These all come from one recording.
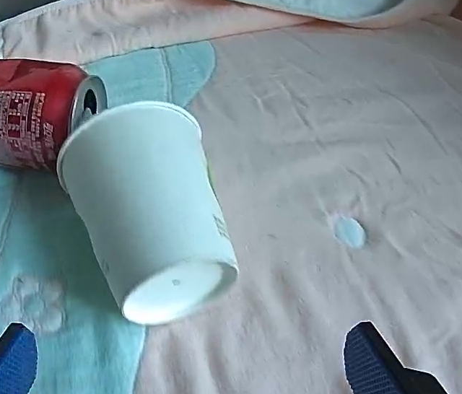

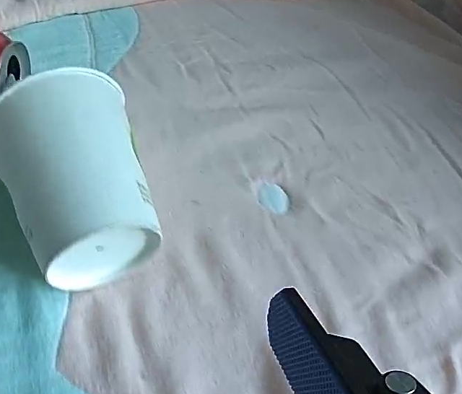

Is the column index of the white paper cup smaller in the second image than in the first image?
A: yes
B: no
A
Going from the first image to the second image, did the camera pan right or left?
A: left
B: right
B
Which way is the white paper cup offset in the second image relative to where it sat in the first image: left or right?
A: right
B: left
B
